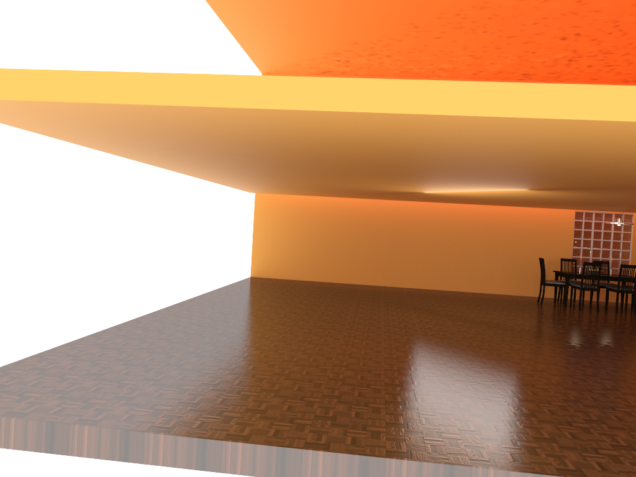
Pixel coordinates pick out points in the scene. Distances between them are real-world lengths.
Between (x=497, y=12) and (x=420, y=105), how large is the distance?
18.9 feet

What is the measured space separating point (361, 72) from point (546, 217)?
15.1ft

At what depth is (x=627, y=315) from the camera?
8.81 m

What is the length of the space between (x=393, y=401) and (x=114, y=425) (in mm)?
1745

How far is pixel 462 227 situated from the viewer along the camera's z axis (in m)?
10.9

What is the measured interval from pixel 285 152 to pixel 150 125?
4.04 feet

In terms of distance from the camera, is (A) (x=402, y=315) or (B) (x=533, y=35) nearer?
(A) (x=402, y=315)

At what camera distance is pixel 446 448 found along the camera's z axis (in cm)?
292

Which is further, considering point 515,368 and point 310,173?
point 310,173

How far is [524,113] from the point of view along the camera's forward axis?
265 cm

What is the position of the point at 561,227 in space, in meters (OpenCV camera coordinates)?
(4.71, -0.22, 10.68)

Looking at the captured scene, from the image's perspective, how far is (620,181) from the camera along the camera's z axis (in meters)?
5.09

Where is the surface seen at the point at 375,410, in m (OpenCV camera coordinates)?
(0.36, 1.08, 3.47)

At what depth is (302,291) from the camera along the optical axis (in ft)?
30.9

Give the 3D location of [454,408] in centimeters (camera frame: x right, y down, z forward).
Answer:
(89, 111, 360)

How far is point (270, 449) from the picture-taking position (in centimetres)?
282

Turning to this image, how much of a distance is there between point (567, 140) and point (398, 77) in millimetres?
8260

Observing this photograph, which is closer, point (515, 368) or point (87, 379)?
point (87, 379)

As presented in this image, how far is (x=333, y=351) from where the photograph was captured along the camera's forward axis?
5.02 meters

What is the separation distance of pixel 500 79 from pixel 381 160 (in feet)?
23.9

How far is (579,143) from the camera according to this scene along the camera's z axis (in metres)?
3.26

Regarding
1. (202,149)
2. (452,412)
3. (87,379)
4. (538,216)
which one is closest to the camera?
(452,412)

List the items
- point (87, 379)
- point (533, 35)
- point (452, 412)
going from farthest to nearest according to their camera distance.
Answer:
1. point (533, 35)
2. point (87, 379)
3. point (452, 412)
